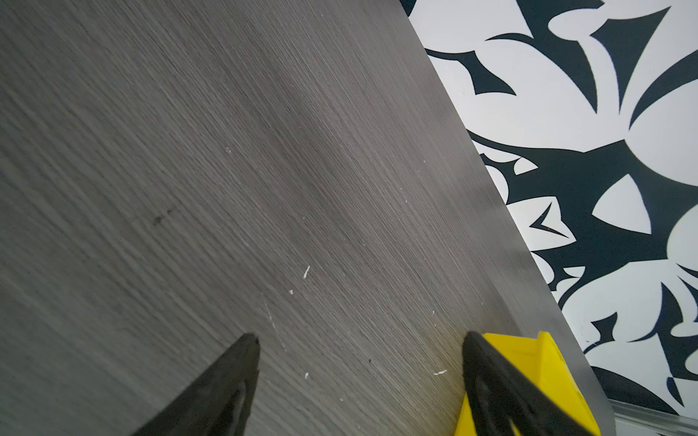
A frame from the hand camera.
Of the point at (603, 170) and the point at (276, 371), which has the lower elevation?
the point at (276, 371)
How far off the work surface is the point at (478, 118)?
roughly 0.018 metres
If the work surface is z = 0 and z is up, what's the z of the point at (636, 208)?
roughly 0.166 metres
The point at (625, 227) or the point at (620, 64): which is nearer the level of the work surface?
the point at (625, 227)
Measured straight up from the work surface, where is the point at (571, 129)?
roughly 0.128 metres
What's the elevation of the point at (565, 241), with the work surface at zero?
roughly 0.056 metres
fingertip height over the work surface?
roughly 0.096 metres
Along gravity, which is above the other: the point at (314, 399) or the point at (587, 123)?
the point at (587, 123)
